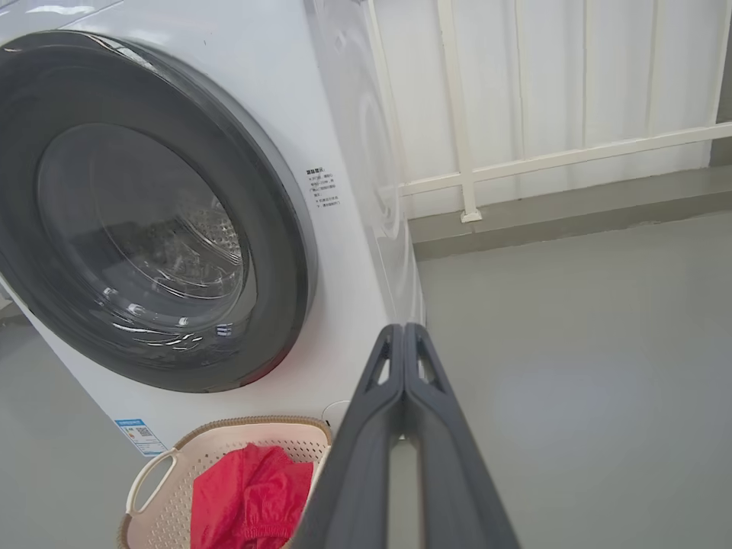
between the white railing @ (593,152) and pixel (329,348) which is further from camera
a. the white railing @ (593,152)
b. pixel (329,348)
a.
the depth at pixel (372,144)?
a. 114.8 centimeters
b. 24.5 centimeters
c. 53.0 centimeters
c.
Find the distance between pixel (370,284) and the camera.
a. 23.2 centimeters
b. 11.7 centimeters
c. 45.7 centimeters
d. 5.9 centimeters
c.
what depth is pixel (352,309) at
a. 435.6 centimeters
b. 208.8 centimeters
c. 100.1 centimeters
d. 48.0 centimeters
d.
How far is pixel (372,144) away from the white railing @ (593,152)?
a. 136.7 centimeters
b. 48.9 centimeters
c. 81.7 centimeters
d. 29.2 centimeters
c.
